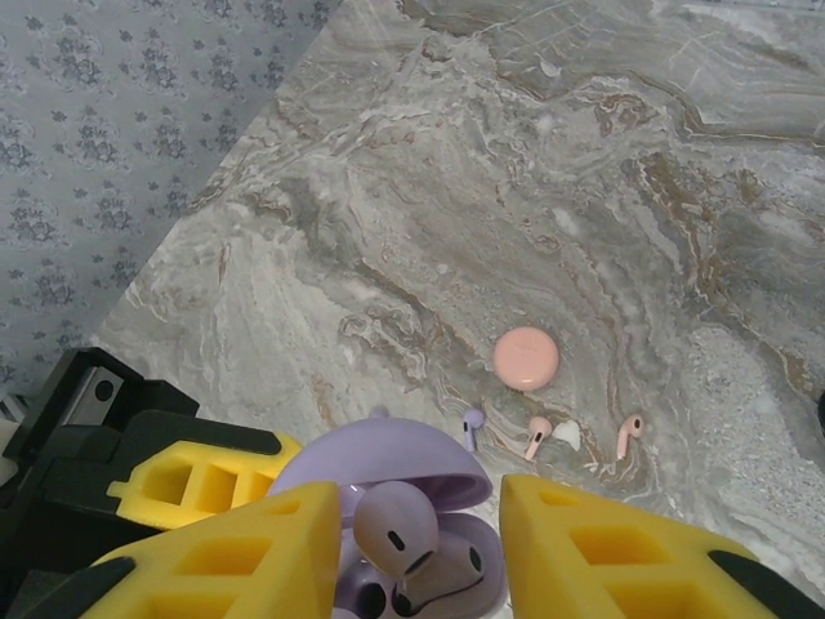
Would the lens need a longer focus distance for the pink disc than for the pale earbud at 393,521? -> yes
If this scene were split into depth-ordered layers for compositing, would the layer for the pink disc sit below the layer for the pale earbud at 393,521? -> yes
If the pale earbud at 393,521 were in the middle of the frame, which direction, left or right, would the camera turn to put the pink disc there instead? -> right
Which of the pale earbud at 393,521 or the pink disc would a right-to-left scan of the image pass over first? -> the pink disc
